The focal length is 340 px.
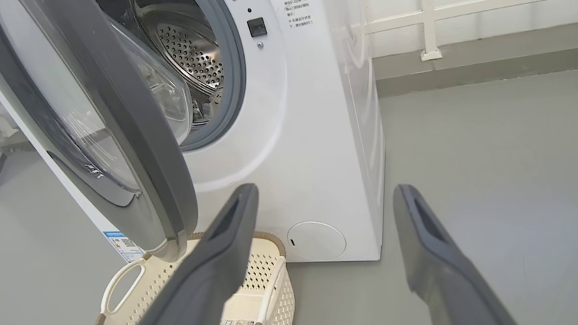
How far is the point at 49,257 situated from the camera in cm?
94.1

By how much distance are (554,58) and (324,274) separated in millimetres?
922

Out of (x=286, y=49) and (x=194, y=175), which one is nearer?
(x=286, y=49)

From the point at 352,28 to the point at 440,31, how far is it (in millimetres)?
697

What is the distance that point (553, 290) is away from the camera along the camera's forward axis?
47.2 cm

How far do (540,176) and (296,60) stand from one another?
0.573 m

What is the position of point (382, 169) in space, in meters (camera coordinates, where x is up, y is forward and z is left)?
(-0.015, 0.729, -0.203)

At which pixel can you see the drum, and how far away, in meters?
(183, 49), 0.760 meters

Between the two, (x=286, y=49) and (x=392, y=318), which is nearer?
(x=286, y=49)

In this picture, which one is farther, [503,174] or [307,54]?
[503,174]

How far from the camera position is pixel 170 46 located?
77.9 cm

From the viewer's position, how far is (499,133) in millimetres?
806

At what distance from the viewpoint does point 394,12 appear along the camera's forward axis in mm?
977

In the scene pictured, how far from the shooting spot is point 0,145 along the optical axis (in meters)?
1.556

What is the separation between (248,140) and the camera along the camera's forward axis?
0.521 m

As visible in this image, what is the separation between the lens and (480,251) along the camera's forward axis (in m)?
0.562

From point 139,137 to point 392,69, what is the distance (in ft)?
2.993

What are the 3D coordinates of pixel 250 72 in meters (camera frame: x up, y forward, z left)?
(0.120, 0.453, 0.051)
